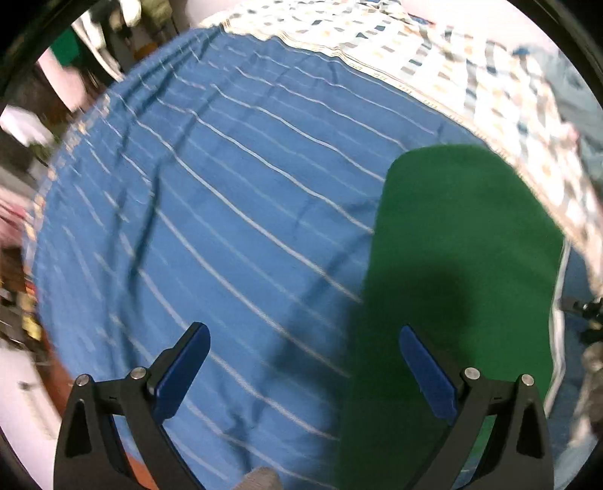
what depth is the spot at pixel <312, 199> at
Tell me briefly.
The spot at pixel <312, 199> sits about 0.248 m away.
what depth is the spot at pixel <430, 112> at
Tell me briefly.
The spot at pixel <430, 112> sits about 0.289 m away.
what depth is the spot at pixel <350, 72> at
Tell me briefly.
The spot at pixel <350, 72> sits about 0.316 m away.
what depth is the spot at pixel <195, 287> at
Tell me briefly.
The spot at pixel <195, 287> sits about 0.228 m away.
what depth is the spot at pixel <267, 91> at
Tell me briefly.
The spot at pixel <267, 91> sits about 0.300 m away.
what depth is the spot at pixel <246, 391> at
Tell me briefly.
The spot at pixel <246, 391> sits about 0.201 m away.
